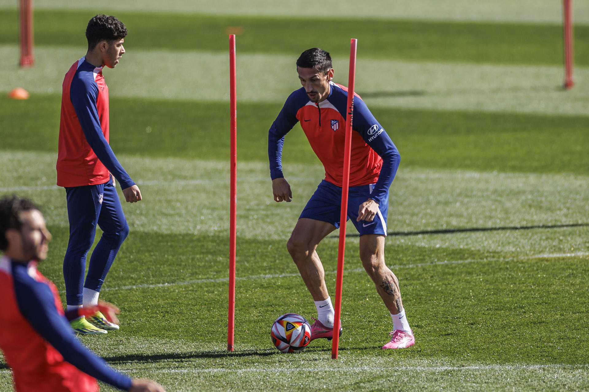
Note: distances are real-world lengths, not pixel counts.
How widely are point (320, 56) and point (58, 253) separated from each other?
7134 millimetres

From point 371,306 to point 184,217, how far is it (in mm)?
7201

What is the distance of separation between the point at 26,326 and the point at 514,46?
177ft

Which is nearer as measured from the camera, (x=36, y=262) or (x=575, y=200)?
(x=36, y=262)

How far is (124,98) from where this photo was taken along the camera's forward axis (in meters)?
42.8

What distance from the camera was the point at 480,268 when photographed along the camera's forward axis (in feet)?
54.6

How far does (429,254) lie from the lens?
1783 centimetres

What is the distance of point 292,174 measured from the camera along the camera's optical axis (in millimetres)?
26844

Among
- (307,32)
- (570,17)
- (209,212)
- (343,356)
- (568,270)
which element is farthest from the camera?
(307,32)

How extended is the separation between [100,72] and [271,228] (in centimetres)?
788

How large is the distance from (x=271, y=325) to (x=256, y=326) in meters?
0.13

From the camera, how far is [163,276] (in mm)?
16266

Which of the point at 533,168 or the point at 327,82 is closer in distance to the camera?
the point at 327,82

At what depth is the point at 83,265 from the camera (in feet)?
41.5

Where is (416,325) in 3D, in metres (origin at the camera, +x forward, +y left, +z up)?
(13.23, -1.06, -1.13)

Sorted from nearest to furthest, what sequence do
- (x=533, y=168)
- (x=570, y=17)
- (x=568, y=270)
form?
1. (x=568, y=270)
2. (x=533, y=168)
3. (x=570, y=17)

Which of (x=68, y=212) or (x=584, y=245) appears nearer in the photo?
(x=68, y=212)

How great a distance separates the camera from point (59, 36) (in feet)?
205

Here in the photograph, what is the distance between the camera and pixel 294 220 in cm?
2112

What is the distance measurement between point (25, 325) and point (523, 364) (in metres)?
5.41

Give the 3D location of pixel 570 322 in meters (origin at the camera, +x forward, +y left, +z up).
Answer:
(13.12, -2.38, -1.09)

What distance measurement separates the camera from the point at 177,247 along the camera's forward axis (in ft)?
60.4

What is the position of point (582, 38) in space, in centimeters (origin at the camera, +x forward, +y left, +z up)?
(6081, -1150, 629)
